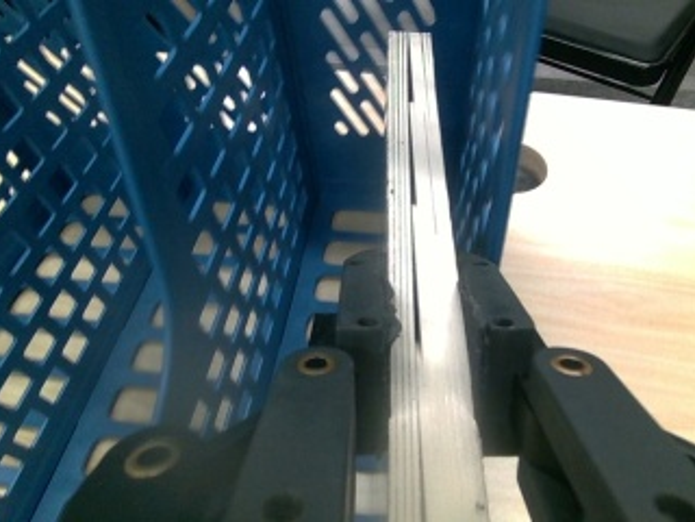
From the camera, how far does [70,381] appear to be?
216mm

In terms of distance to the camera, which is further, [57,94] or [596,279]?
[596,279]

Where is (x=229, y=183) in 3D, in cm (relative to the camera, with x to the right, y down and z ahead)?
(-4.4, -2.9, 17.9)

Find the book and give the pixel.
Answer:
[424,270]

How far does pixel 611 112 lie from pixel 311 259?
227 mm

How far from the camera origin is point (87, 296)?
0.224 metres

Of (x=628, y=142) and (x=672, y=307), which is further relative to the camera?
(x=628, y=142)

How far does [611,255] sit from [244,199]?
0.189 metres

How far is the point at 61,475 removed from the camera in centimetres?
20.6

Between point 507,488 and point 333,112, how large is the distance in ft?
0.611

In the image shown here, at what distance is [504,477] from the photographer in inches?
7.07

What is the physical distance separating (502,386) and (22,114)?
194 millimetres

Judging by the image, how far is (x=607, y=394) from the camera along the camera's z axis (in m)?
0.062

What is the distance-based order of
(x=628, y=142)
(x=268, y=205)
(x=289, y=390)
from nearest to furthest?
(x=289, y=390), (x=268, y=205), (x=628, y=142)

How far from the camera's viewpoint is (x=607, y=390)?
6.3 cm

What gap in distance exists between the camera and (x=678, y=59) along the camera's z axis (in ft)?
2.604

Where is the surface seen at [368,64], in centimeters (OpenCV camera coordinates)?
(1.0, -9.1, 21.8)

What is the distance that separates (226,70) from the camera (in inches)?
6.65
